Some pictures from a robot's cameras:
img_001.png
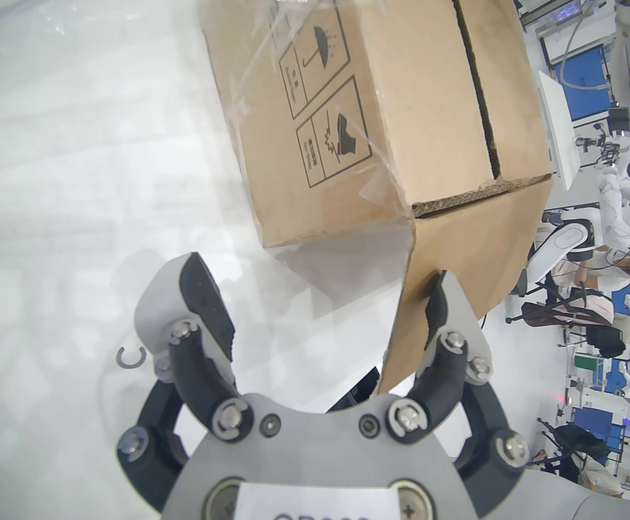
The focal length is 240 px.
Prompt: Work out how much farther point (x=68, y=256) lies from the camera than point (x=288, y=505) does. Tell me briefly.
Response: It's 103 mm farther away.

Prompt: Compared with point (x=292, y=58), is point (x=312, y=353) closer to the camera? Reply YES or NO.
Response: NO

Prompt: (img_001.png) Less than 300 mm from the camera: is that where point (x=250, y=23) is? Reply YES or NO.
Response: YES

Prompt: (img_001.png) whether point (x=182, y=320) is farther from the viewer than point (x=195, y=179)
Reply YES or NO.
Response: NO

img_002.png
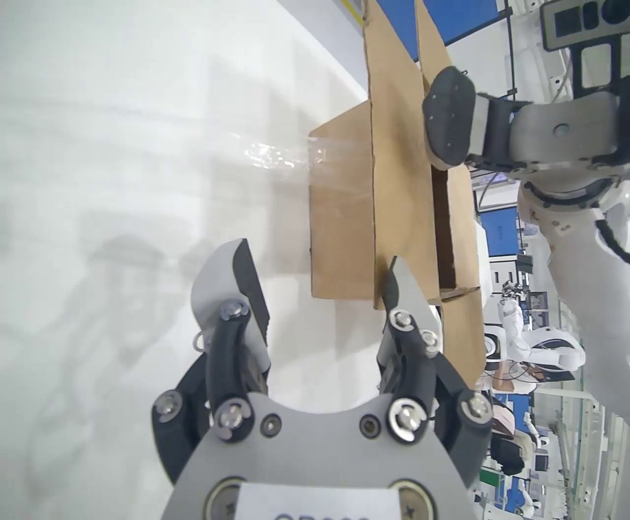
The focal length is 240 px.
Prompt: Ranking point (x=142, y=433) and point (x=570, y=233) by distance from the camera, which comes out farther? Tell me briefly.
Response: That's point (x=570, y=233).

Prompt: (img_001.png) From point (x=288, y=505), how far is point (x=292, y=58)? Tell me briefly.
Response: 174 mm or so.

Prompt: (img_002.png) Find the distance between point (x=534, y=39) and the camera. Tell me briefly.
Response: I'd estimate 3814 mm.

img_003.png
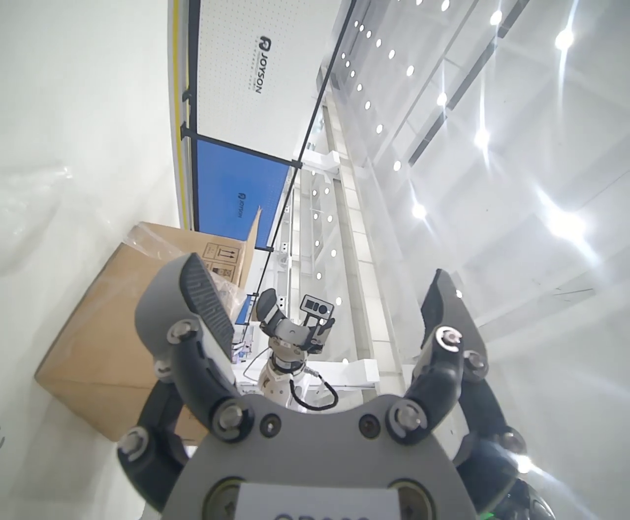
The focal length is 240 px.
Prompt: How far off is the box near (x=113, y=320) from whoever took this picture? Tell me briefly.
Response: Roughly 244 mm from the viewpoint.

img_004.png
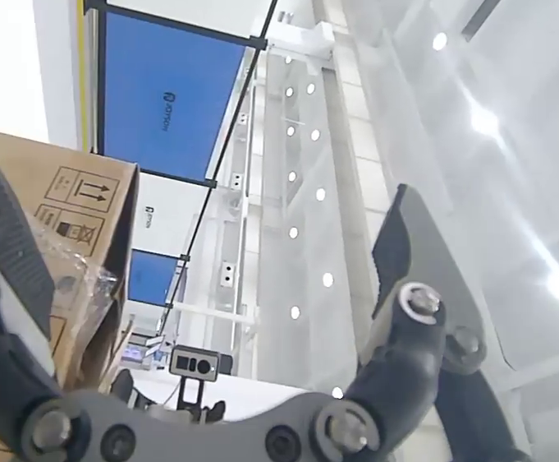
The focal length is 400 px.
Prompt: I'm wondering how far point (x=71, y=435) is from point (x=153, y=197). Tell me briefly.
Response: The distance is about 3759 mm.

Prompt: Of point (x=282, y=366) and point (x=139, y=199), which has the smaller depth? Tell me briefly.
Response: Point (x=139, y=199) is closest.

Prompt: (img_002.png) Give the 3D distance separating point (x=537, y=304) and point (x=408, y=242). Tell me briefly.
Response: About 6867 mm, straight-line.

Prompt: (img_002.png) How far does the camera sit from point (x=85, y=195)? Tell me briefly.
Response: Roughly 154 mm from the viewpoint.

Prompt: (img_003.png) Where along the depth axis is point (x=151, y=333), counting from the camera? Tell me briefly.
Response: 81 mm from the camera.

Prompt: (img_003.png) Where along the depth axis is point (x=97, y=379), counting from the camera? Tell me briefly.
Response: 210 mm from the camera.

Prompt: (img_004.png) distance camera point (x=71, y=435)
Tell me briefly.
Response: Depth: 61 mm.

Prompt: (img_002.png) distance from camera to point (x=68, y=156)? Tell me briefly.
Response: Its depth is about 148 mm.

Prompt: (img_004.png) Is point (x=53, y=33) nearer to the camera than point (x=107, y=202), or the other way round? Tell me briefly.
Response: Should be point (x=107, y=202).

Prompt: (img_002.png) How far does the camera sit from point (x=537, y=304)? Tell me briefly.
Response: The depth is 5017 mm.

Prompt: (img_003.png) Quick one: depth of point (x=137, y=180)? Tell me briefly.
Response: Roughly 320 mm.

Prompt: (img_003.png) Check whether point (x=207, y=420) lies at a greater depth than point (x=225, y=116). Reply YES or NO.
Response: NO

